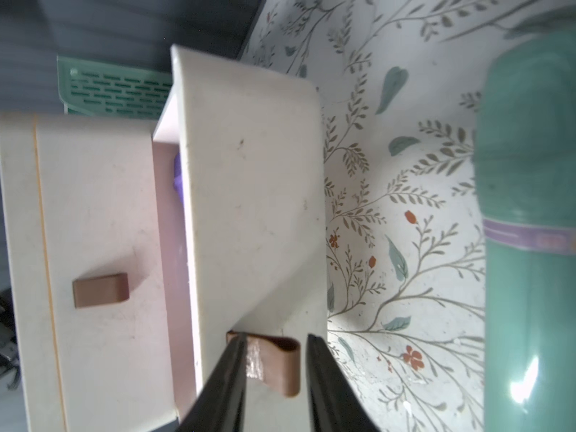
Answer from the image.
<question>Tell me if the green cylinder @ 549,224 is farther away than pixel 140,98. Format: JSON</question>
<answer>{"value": false}</answer>
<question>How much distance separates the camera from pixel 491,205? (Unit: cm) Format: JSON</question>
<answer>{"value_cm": 10.2}</answer>
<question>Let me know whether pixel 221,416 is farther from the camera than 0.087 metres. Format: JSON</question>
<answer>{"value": false}</answer>
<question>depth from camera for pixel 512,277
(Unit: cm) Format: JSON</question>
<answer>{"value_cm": 10.1}</answer>
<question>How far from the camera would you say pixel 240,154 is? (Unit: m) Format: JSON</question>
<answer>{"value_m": 0.107}</answer>
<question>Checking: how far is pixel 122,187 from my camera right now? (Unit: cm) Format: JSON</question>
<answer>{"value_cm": 19.7}</answer>
